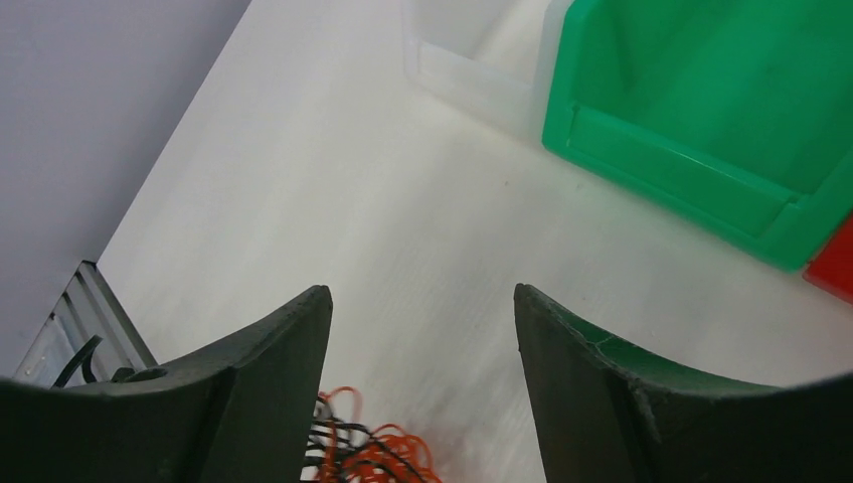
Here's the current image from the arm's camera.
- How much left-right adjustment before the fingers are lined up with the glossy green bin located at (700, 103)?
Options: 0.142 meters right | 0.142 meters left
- 0.142 meters right
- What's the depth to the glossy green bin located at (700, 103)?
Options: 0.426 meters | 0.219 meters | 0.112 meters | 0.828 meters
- 0.219 meters
